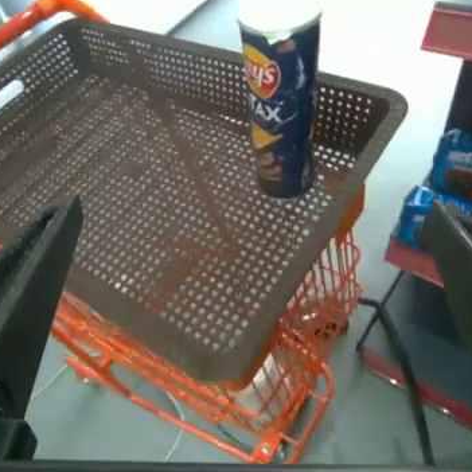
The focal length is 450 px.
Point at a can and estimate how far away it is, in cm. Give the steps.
Position in the image: (281, 105)
Opposite edges: (249, 96), (315, 96)
Apparent size = 315 − 249 = 66 px
Real size ≈ 5.9 cm
Depth = focal length × real size ÷ apparent size = 450 × 5.9 ÷ 66 = 40.2 cm
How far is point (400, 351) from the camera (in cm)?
103.4
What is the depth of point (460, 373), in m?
1.00
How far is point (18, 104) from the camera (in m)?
0.63
